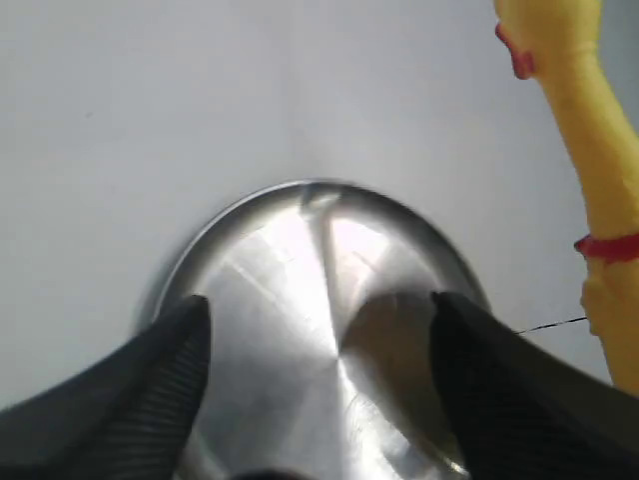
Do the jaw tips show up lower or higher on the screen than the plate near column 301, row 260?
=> In the picture, the jaw tips appear lower than the plate near column 301, row 260.
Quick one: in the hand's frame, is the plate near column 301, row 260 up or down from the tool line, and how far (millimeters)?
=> Shift 80 millimeters down.
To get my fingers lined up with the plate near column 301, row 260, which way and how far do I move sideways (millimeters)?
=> Roughly 14 millimeters left.
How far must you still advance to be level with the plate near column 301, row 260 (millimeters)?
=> I'd say 217 millimeters.
